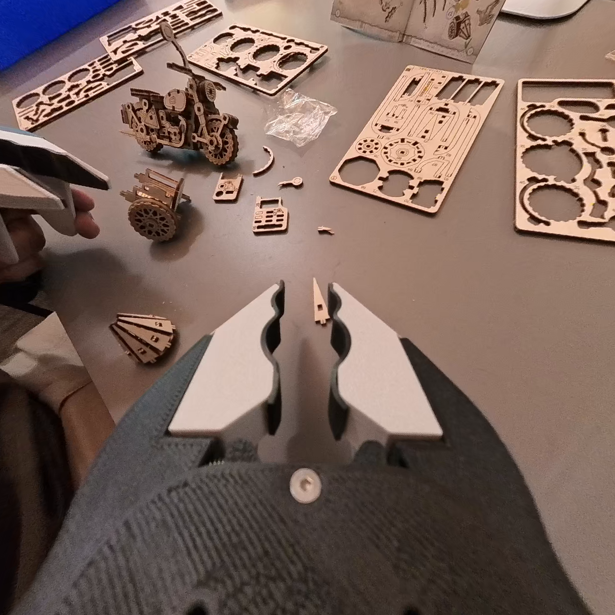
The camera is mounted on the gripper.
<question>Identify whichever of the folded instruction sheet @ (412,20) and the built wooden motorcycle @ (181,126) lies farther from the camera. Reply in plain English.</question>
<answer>Between the built wooden motorcycle @ (181,126) and the folded instruction sheet @ (412,20), the one that lies farther from the camera is the folded instruction sheet.</answer>
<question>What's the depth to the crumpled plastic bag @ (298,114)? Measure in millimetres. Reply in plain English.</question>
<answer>Seen from the camera, the crumpled plastic bag @ (298,114) lies at a depth of 249 millimetres.</answer>
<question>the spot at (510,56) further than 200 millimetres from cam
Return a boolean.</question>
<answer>true</answer>
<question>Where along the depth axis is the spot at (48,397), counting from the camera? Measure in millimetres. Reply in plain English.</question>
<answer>The camera sees the spot at (48,397) at a depth of 248 millimetres.</answer>
